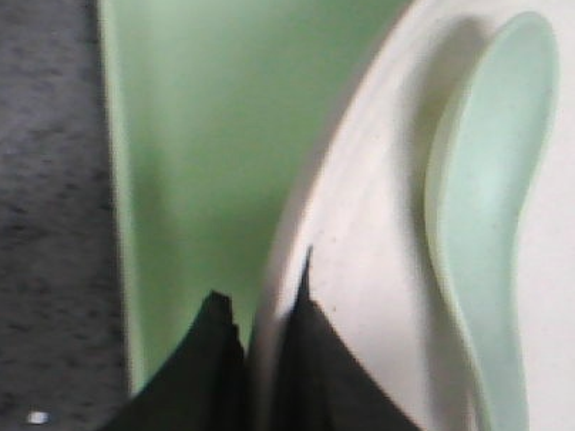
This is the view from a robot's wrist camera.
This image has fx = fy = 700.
(1) Please tell me the depth of the spot at x=182, y=231 as seen from the camera. Measure in cm.
Solution: ~20.3 centimeters
(2) Find the difference in distance from the camera, the spot at x=151, y=93 versus the spot at x=525, y=81. Measure in cm.
Solution: ~2.9 centimeters
(3) If you measured straight from the spot at x=322, y=359 to the spot at x=182, y=231 with a ruler, what would you get (cm)?
Solution: ~11.4 centimeters
(4) For this photo, is the spot at x=214, y=400 or the spot at x=187, y=74 closer to the camera?
Solution: the spot at x=214, y=400
(5) What is the direct line distance between the spot at x=187, y=74 and the spot at x=27, y=36 (cm)?
Solution: ~4.6 centimeters
(6) What's the depth to the spot at x=322, y=359 (cm)?
Solution: ~9.5 centimeters
(7) Determine whether the spot at x=27, y=36 is positioned at a distance of less than 30 centimeters from the camera.
Solution: yep
